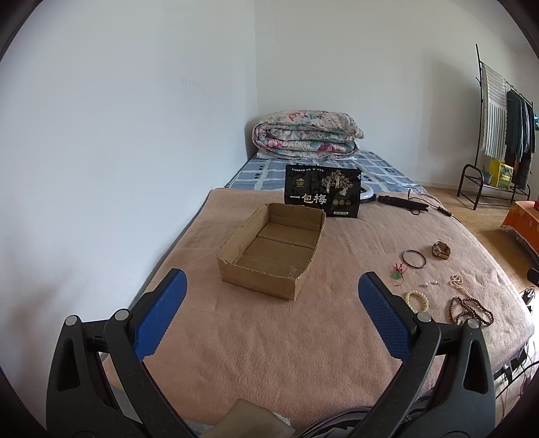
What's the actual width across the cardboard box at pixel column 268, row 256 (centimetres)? around 18.2 cm
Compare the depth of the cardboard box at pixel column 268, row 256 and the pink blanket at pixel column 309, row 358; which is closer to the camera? the pink blanket
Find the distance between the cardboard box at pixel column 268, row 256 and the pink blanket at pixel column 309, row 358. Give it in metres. around 0.254 m
